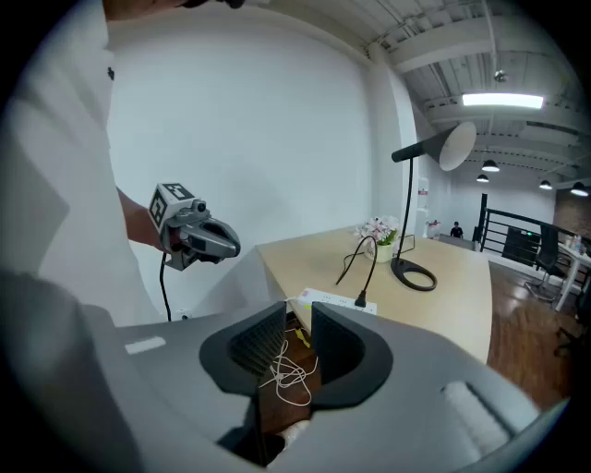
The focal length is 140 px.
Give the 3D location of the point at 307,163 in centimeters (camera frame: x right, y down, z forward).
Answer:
(7.7, -49.3, 89.4)

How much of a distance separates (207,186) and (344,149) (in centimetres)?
104.0

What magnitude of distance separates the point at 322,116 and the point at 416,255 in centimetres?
110.0

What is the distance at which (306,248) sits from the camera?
0.769 m

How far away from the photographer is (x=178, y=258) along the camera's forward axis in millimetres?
228

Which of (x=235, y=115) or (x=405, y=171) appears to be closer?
(x=235, y=115)

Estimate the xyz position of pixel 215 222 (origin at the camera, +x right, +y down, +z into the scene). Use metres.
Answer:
(-0.165, -0.026, 0.260)

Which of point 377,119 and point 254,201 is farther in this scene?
point 377,119

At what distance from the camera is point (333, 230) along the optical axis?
1100 mm

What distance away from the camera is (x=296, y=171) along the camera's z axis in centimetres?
87.4

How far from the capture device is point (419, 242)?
2.364 feet

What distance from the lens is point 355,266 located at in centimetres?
54.1

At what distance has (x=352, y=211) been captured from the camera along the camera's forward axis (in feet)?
3.890

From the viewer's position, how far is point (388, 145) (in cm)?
108.7

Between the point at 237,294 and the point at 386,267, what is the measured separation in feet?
2.950

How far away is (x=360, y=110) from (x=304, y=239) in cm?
133.0

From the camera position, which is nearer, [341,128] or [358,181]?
[341,128]
